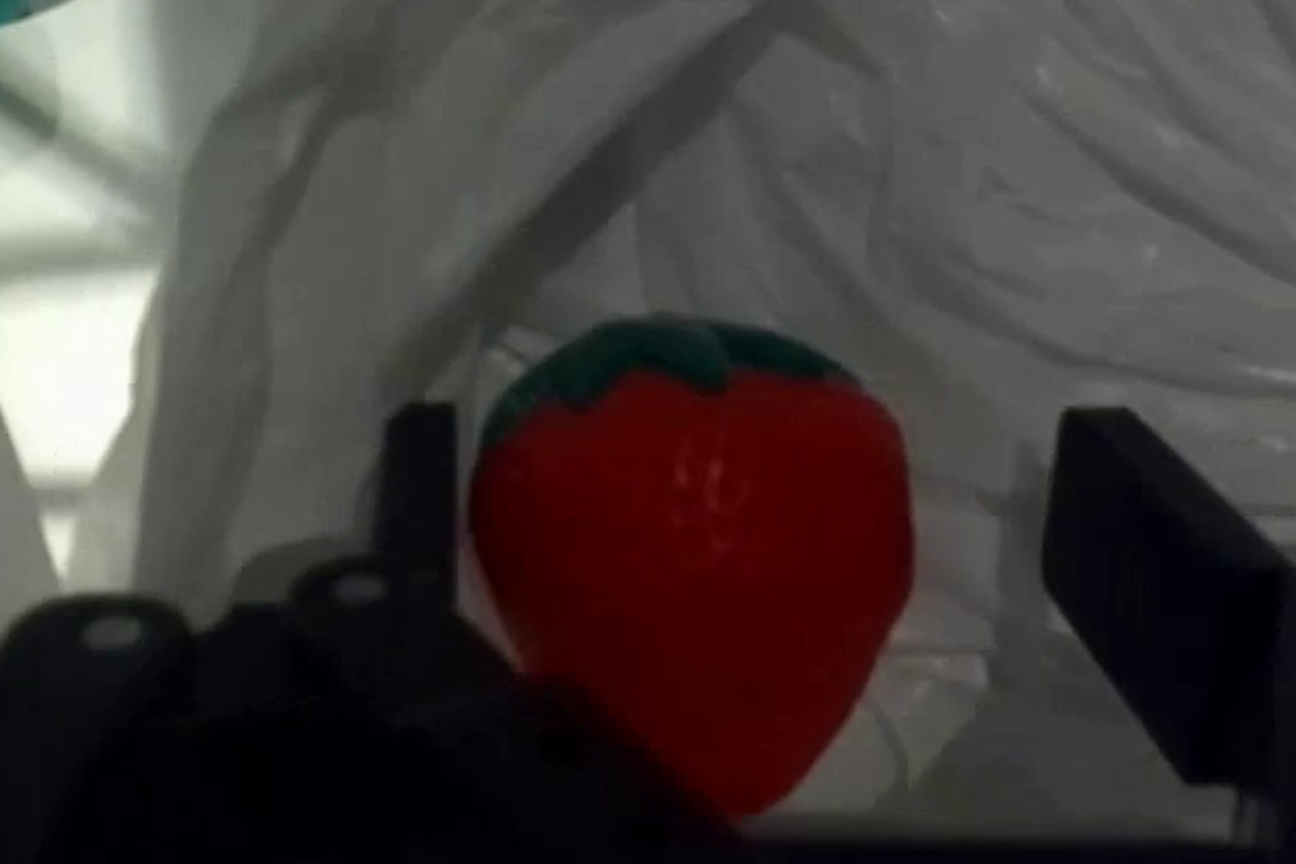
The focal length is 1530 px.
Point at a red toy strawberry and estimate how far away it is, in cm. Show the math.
Pixel: (694, 558)
Opposite edges: (512, 385), (873, 663)
Span in pixels = √((873 − 512)² + (663 − 385)²) = 456 px
Real span ≈ 4.5 cm
Depth = focal length × real span ÷ span in pixels = 1530 × 4.5 ÷ 456 = 15.1 cm
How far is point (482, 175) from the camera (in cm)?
17.1
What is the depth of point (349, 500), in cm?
18.1
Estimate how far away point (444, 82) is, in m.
0.172
